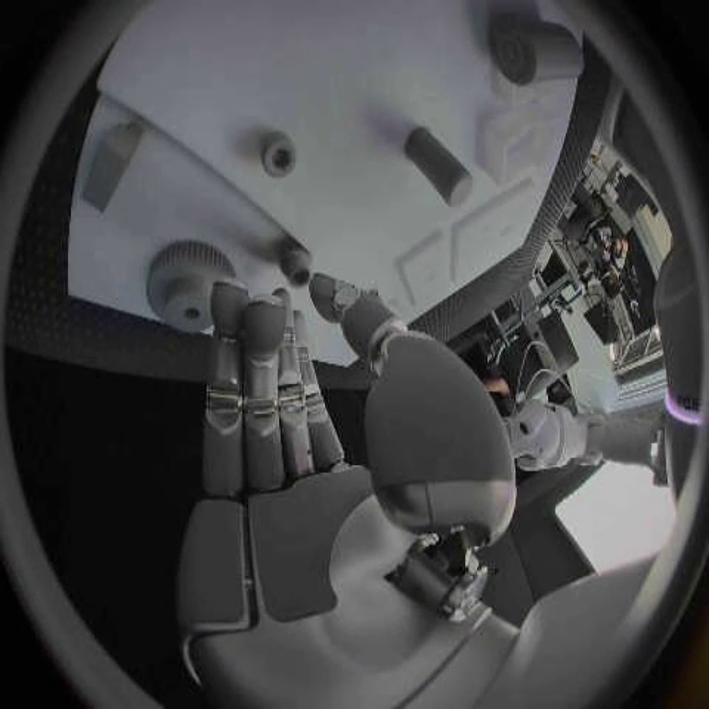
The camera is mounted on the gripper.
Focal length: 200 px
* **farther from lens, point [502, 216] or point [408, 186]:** Point [502, 216]
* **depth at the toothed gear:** 8.7 cm
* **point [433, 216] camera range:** 14.0 cm
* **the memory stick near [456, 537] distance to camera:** Memory stick not visible
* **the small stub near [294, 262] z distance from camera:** 11.8 cm
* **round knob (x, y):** [278, 152]
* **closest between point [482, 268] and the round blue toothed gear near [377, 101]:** Not in frame
